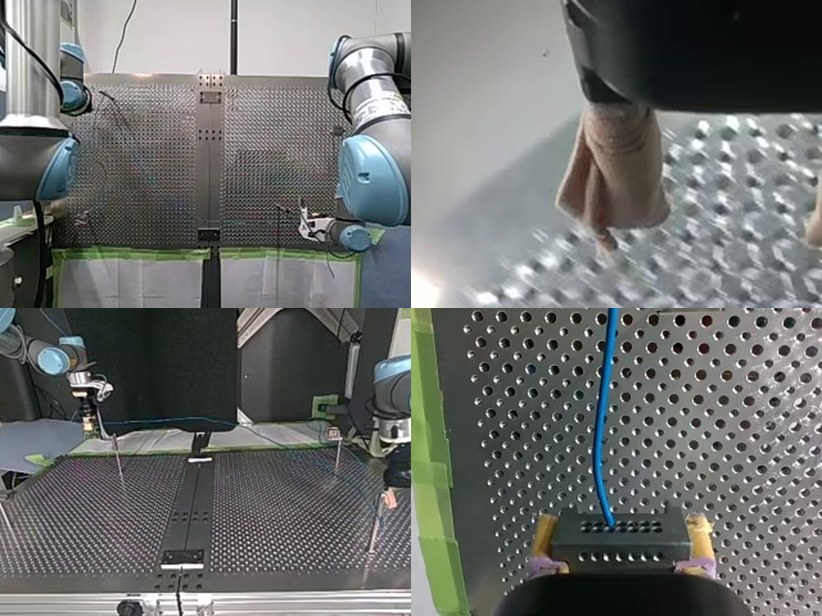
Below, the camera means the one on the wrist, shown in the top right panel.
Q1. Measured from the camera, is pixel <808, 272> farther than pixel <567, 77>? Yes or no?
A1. No.

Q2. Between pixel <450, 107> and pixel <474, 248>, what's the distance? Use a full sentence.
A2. Taking depth into account, pixel <450, 107> and pixel <474, 248> are 1.19 m apart.

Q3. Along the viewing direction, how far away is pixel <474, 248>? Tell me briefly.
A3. The camera is separated from pixel <474, 248> by 0.31 m.

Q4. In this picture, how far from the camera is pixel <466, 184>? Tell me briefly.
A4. The depth of pixel <466, 184> is 1.31 m.

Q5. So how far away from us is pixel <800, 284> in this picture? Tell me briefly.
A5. The image puts pixel <800, 284> at a depth of 0.24 m.

